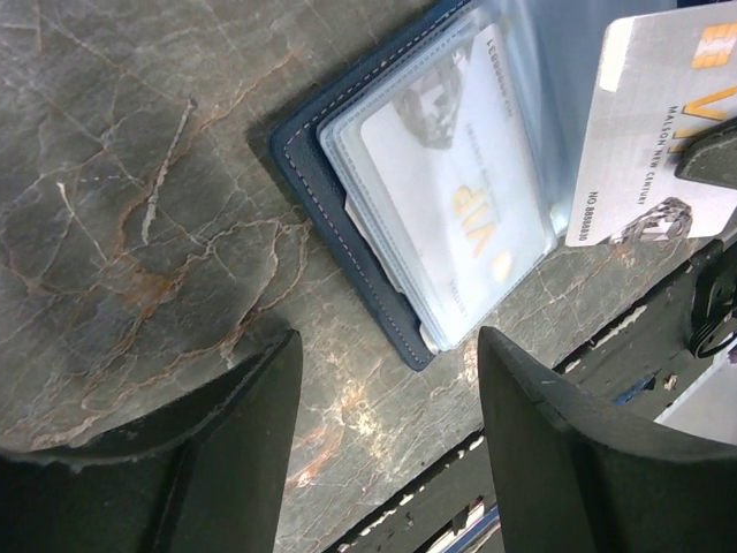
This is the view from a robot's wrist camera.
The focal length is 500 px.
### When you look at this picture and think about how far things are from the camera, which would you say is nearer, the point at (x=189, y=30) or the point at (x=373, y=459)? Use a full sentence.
Measured from the camera, the closer of the point at (x=189, y=30) and the point at (x=373, y=459) is the point at (x=189, y=30).

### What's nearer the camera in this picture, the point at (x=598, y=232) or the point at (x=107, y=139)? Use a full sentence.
Of the point at (x=598, y=232) and the point at (x=107, y=139), the shallower in depth is the point at (x=107, y=139).

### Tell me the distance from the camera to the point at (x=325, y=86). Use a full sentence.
The distance from the camera to the point at (x=325, y=86) comes out to 128 mm.

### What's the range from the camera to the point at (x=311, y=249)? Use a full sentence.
From the viewpoint of this photo, the point at (x=311, y=249) is 145 mm away.

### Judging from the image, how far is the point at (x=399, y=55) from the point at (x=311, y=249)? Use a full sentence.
The straight-line distance between the point at (x=399, y=55) and the point at (x=311, y=249) is 58 mm.

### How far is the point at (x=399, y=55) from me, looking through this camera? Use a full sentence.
In this image, the depth of the point at (x=399, y=55) is roughly 129 mm.

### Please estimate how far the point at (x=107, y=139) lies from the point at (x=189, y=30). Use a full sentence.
The vector from the point at (x=107, y=139) to the point at (x=189, y=30) has a length of 29 mm.

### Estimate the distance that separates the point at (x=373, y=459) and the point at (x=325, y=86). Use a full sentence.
The estimated distance from the point at (x=325, y=86) to the point at (x=373, y=459) is 138 mm.

